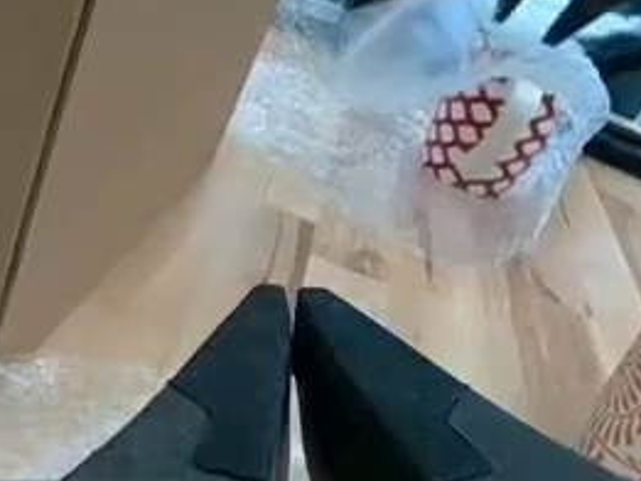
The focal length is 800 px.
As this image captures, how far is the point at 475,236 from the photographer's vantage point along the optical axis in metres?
0.505

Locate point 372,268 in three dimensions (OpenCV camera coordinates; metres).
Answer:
(0.025, 0.014, 0.423)

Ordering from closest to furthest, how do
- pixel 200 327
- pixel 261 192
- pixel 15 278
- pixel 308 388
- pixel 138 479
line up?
1. pixel 138 479
2. pixel 308 388
3. pixel 15 278
4. pixel 200 327
5. pixel 261 192

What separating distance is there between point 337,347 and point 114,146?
0.598ft

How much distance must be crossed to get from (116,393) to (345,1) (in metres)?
0.516

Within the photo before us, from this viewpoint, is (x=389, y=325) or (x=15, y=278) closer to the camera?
(x=15, y=278)

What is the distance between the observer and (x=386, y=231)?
463 mm

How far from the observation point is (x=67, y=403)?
26.6cm

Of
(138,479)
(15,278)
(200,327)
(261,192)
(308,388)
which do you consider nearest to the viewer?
(138,479)

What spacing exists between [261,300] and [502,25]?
0.478m

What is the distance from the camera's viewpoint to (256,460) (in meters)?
0.062

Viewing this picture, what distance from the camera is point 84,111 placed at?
207 millimetres

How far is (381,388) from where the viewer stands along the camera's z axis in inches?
2.96

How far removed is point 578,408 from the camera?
1.323ft

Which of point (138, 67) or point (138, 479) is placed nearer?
point (138, 479)

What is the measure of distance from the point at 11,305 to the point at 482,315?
10.64 inches

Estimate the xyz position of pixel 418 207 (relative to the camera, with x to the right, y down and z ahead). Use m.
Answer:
(0.059, -0.021, 0.507)

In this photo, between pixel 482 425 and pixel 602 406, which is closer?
pixel 482 425

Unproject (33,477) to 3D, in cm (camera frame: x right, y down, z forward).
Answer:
(-8.8, 7.2, 23.8)

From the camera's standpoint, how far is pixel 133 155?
273mm

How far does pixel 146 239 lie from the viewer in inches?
14.10

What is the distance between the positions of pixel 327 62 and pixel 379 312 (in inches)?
12.70

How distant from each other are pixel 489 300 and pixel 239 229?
0.480ft
